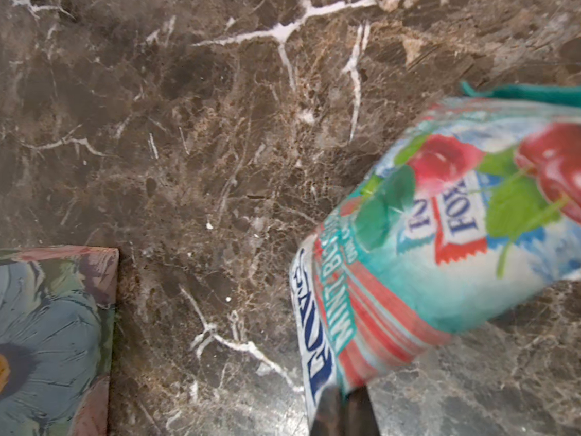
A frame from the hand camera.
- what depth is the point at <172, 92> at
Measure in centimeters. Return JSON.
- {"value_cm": 33.1}
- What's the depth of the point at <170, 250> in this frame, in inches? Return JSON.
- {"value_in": 12.7}
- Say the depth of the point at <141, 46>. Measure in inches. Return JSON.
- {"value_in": 14.3}
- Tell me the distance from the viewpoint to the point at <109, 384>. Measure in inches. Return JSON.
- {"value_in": 14.5}
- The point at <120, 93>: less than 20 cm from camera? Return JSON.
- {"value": false}
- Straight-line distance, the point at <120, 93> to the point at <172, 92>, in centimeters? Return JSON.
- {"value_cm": 8.3}
